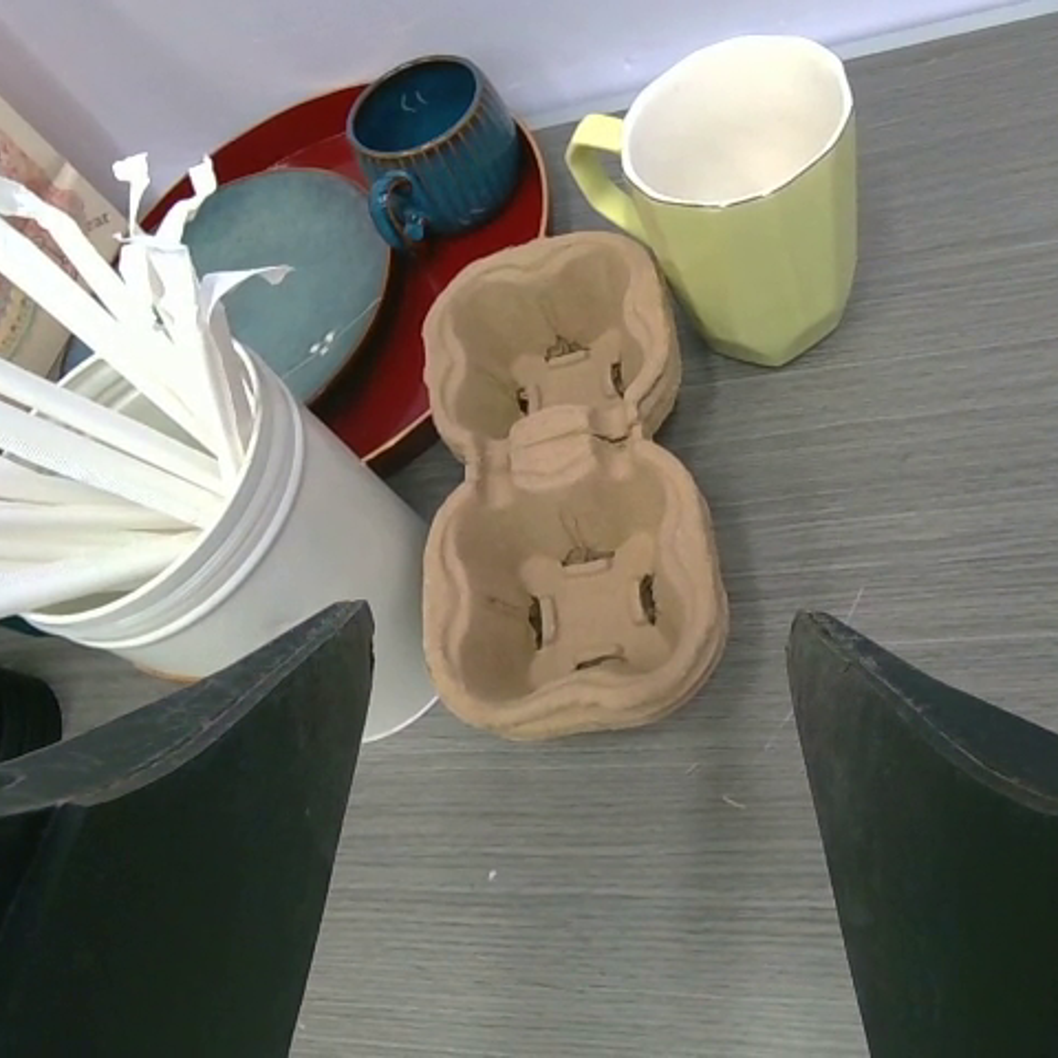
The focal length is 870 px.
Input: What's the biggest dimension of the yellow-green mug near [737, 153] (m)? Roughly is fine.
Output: 0.12
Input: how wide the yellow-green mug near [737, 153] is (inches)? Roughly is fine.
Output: 3
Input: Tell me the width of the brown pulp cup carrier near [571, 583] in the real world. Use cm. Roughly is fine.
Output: 9
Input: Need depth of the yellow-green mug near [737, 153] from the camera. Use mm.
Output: 353
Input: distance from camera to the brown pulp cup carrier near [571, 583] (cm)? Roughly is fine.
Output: 35
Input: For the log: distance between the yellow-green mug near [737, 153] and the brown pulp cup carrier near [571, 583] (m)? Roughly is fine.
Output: 0.19
